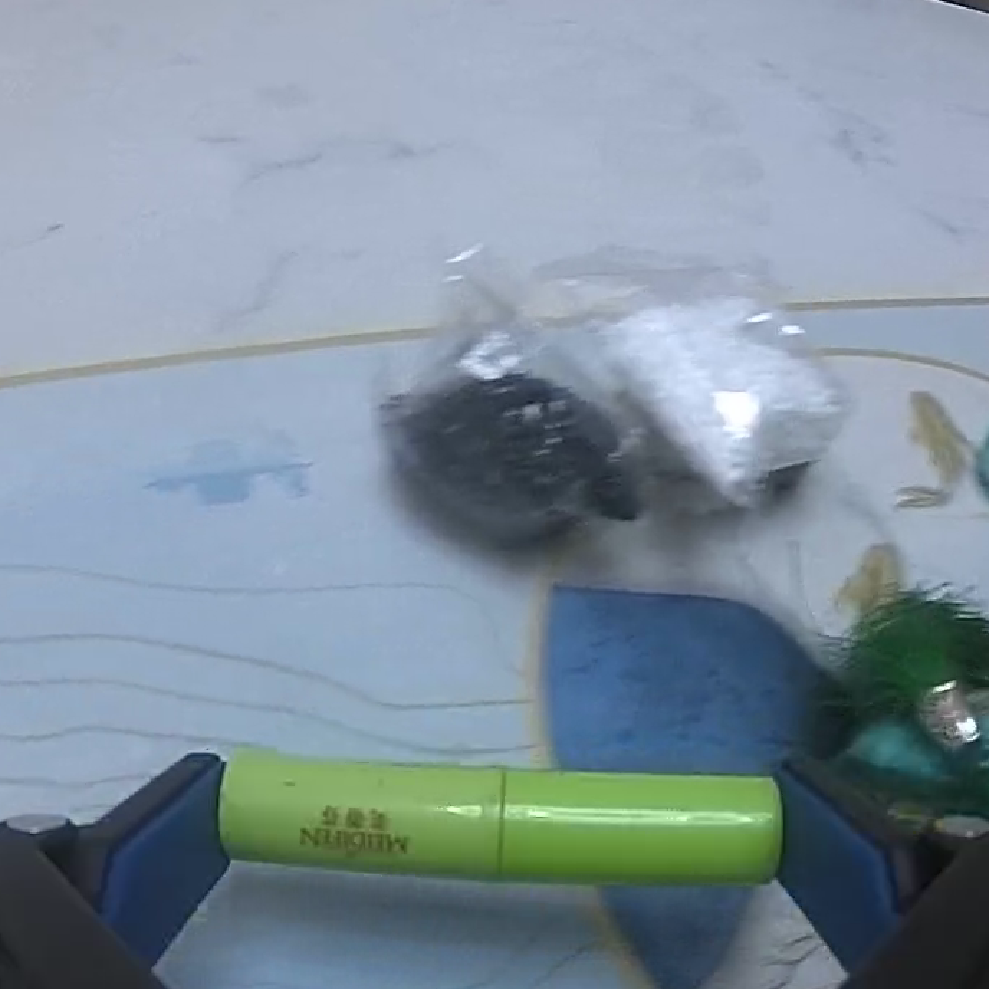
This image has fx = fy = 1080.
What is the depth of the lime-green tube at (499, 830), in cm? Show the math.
Actual size ≈ 1.6 cm
Edge pixels: (497, 880), (503, 765)
Size in pixels = sqrt((503 - 497)^2 + (880 - 765)^2) = 115 px
Depth = focal length * actual size / size in pixels = 1080 * 1.6 / 115 = 15.0 cm
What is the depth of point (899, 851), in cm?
10.9
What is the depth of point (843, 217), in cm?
36.1
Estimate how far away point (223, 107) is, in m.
0.34
